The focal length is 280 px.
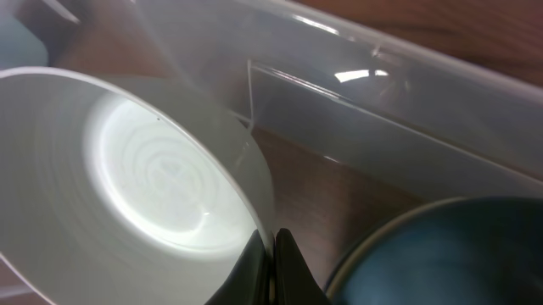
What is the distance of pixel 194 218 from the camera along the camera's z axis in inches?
5.34

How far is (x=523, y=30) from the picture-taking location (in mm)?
232

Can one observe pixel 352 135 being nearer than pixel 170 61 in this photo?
Yes

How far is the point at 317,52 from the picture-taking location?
0.794ft

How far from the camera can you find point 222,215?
13.2cm

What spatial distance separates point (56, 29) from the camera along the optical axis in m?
0.274

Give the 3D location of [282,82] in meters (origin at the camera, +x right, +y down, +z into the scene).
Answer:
(0.011, -0.060, 0.238)

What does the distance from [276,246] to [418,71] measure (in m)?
0.216

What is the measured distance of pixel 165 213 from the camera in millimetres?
138

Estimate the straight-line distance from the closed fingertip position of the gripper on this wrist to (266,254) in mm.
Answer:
16

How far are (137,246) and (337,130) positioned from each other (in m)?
0.164

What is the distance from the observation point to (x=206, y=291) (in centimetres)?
13.3

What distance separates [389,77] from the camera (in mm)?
231

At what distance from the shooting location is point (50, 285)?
0.121 m

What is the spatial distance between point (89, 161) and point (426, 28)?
27.5cm

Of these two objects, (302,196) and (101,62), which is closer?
(302,196)

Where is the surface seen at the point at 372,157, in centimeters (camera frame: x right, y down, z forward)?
(8.1, 0.5, 21.7)

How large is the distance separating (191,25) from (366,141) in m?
0.192

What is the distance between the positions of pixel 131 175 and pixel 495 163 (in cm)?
25.3

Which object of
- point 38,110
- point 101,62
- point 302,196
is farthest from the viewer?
point 101,62

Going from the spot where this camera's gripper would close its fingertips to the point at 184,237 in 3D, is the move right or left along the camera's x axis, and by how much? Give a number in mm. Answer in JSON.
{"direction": "left", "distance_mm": 43}

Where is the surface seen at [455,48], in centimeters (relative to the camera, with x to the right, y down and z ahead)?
(15.9, -8.8, 23.3)

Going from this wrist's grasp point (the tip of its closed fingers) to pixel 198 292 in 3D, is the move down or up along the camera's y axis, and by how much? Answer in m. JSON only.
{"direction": "down", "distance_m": 0.034}

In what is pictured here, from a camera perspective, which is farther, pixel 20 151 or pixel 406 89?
pixel 406 89

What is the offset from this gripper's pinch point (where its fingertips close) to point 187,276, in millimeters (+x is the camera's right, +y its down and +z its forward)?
(-40, 27, 41)

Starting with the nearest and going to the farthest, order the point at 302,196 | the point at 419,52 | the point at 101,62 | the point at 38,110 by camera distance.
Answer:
the point at 38,110, the point at 302,196, the point at 419,52, the point at 101,62

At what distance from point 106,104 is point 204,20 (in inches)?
6.74
